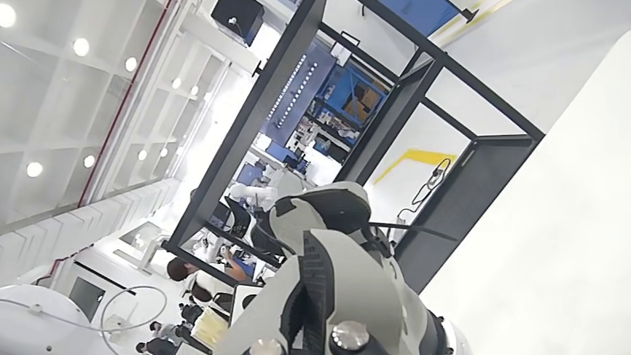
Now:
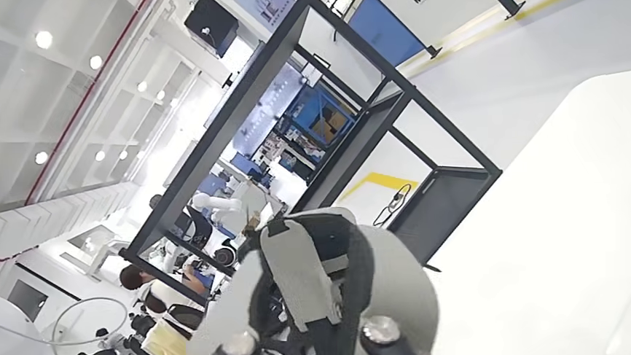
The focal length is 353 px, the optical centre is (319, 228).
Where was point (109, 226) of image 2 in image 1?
[156, 222]
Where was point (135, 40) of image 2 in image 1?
[166, 38]
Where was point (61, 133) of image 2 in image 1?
[105, 136]
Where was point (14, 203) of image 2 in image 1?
[69, 206]
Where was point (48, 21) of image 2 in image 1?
[83, 28]
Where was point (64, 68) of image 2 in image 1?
[102, 73]
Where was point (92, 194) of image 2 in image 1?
[137, 193]
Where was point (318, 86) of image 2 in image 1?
[348, 65]
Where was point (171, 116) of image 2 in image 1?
[206, 111]
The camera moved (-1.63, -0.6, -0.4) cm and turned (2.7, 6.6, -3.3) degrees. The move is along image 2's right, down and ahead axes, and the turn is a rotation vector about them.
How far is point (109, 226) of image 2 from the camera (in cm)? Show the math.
Match in image 1: (156, 222)
Lens distortion: small
Corrected for the turn = (156, 222) rotated by (-2.7, -6.6, 3.3) degrees = (104, 228)
Disparity in x = 104 - 109 = -5 px, too small to triangulate
Depth by eye ≈ 482.2 cm
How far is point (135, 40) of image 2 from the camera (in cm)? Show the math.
Match in image 1: (166, 38)
Lens distortion: too large to triangulate
Depth by eye ≈ 383.0 cm
